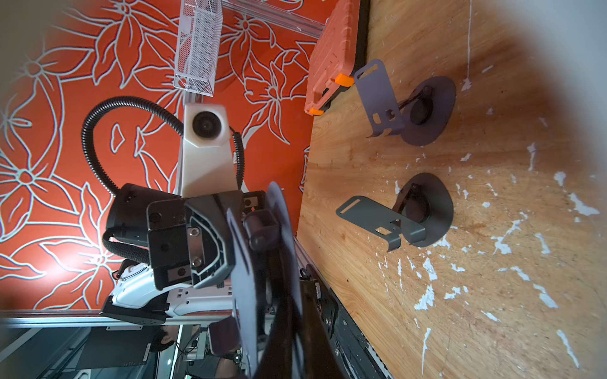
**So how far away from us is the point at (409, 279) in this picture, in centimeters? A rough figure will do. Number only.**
27

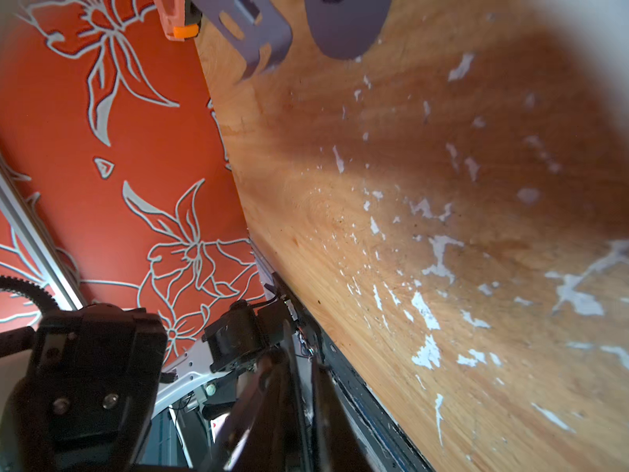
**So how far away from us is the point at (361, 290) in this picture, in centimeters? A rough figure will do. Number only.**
23

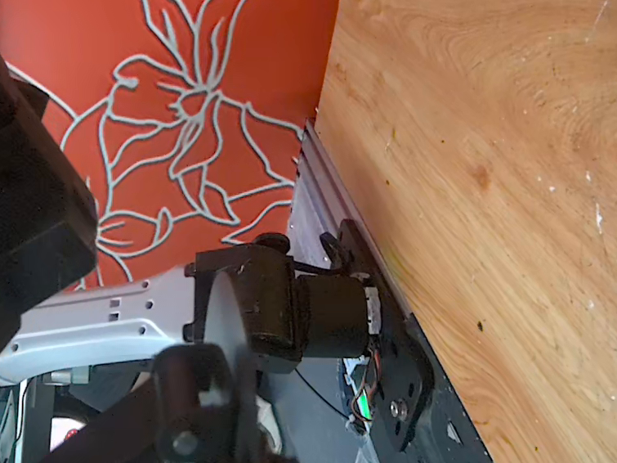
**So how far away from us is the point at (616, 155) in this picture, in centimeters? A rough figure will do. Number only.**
24

